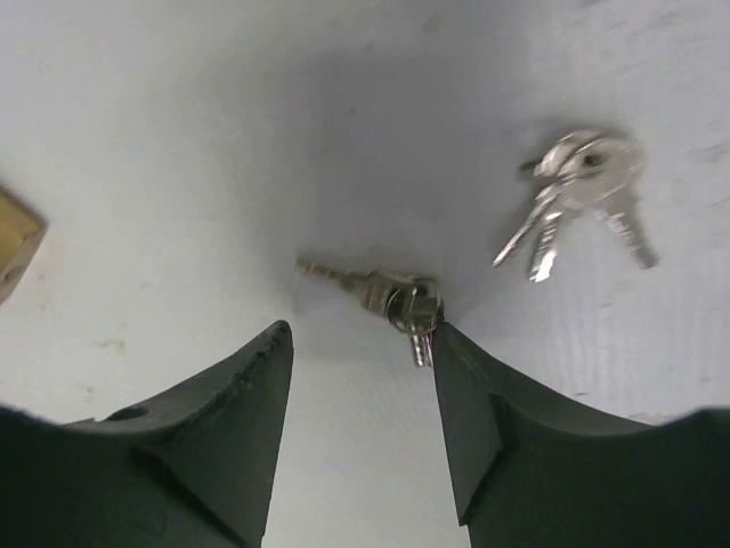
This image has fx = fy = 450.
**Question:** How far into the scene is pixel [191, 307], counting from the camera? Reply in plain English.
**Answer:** As far as I can tell, pixel [191, 307] is 0.167 m from the camera.

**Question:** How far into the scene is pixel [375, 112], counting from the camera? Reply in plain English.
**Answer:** As far as I can tell, pixel [375, 112] is 0.117 m from the camera.

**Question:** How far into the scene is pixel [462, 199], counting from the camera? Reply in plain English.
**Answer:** As far as I can tell, pixel [462, 199] is 0.125 m from the camera.

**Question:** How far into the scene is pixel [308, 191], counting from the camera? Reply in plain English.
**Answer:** As far as I can tell, pixel [308, 191] is 0.133 m from the camera.

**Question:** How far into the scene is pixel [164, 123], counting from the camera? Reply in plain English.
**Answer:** As far as I can tell, pixel [164, 123] is 0.130 m from the camera.

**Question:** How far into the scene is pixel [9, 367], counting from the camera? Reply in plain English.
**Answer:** As far as I can tell, pixel [9, 367] is 0.211 m from the camera.

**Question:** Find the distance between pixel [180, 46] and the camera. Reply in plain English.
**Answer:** Pixel [180, 46] has a depth from the camera of 0.117 m.

